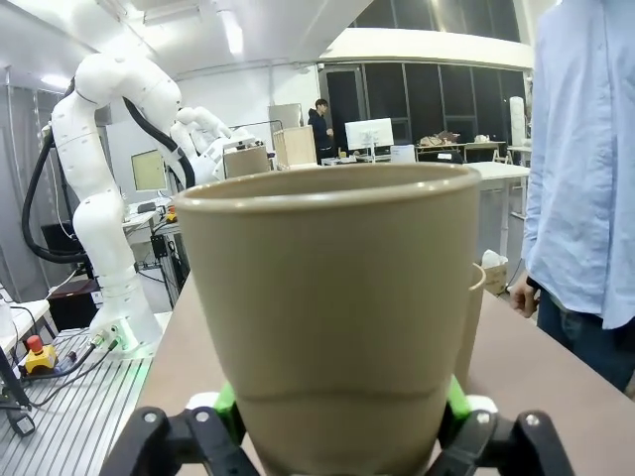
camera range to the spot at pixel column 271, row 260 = 0.060 m
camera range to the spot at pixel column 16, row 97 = 3.005 m
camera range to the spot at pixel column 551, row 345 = 0.364 m
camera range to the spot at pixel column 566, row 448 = 0.230 m
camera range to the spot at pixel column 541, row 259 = 0.554 m
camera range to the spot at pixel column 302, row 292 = 0.062 m
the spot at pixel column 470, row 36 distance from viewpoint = 4.913 m
